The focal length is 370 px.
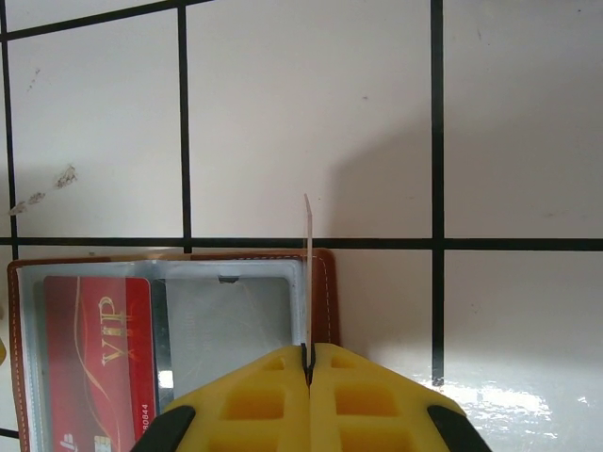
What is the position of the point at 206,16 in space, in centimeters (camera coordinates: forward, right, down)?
(15.0, -3.8, -8.7)

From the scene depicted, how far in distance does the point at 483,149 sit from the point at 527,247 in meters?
0.035

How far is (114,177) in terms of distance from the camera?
0.166 m

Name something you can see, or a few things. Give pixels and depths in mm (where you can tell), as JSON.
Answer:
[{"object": "card holder", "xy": [325, 301], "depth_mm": 140}, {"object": "pale card", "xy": [308, 236]}, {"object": "red card", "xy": [99, 358], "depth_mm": 158}]

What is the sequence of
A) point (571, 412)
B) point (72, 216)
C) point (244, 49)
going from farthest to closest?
point (72, 216) → point (244, 49) → point (571, 412)

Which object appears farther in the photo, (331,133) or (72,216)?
(72,216)

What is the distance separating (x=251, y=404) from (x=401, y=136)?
10.0cm

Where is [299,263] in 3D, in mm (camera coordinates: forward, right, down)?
(136, -1, 12)

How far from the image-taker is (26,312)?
17.0 cm

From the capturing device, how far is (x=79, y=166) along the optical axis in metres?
0.172

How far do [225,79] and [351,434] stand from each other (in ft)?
0.446

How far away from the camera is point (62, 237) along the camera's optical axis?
0.579 ft

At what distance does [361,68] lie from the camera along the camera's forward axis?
0.134m

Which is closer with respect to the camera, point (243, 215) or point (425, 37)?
point (425, 37)

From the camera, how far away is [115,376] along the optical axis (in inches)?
6.14

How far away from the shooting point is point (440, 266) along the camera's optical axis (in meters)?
0.129

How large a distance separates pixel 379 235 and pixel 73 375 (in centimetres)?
14.5

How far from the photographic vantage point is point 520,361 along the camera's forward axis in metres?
0.124
